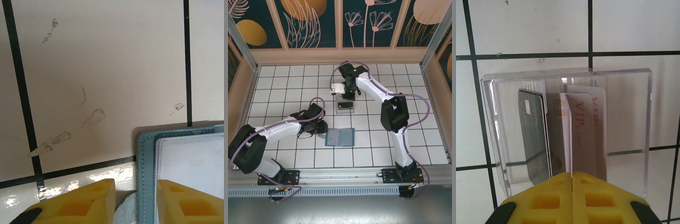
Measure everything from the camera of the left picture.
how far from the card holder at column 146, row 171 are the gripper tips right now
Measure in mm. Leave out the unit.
34
